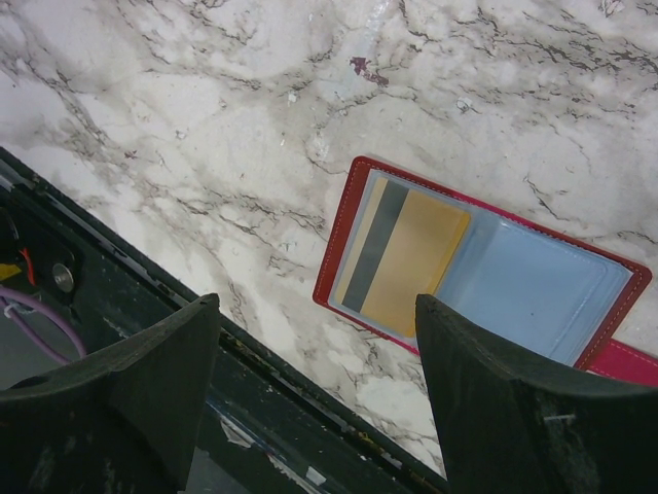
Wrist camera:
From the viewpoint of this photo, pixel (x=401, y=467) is 29.6 cm away.
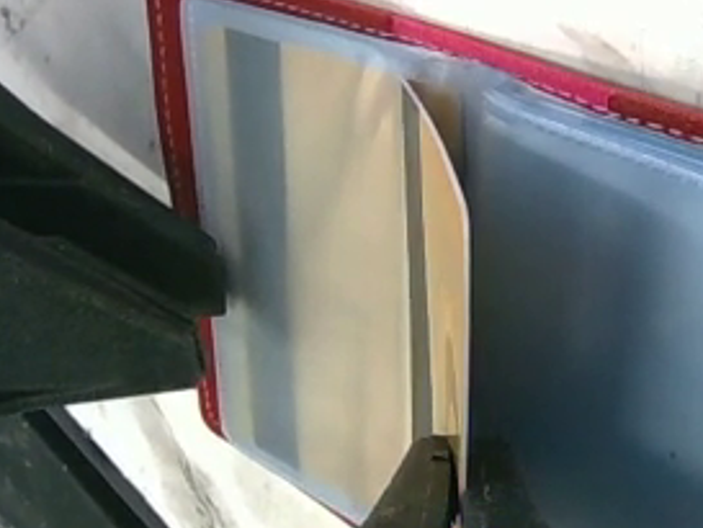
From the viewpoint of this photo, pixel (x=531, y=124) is 13.5 cm away.
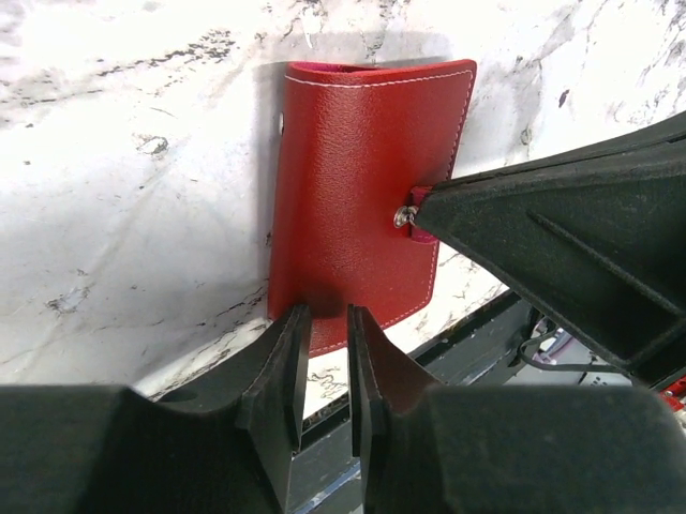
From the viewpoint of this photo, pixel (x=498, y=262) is 13.7 cm away.
